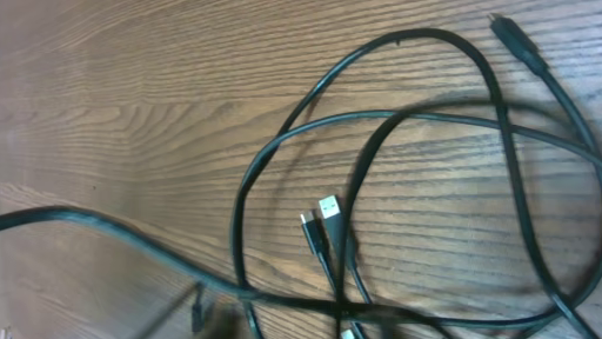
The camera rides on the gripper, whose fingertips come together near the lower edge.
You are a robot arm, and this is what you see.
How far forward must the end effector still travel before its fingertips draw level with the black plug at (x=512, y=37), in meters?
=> 0.13 meters
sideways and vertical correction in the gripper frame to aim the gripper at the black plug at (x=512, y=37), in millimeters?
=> 96 millimeters to the right, 59 millimeters up
